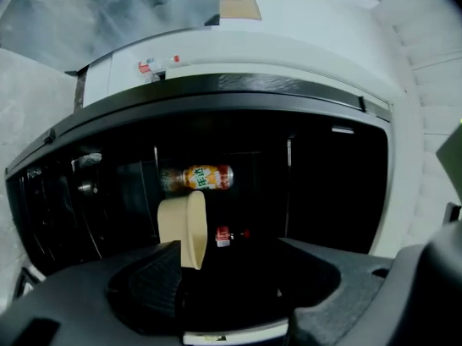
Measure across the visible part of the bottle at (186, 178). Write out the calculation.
True size ≈ 18.5 cm
Opposite edges: (160, 180), (233, 176)
Size in the image = sqrt((233 - 160)^2 + (180 - 176)^2) = 73 px
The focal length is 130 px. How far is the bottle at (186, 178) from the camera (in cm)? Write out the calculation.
Depth = focal length * true size / size in the image = 130 * 18.5 / 73 = 32.9 cm
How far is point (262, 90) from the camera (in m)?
0.093
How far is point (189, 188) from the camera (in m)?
0.326
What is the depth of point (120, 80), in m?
0.399
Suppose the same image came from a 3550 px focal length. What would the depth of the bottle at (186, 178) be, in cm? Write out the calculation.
Depth = focal length * true size / size in the image = 3550 * 18.5 / 73 = 899.7 cm
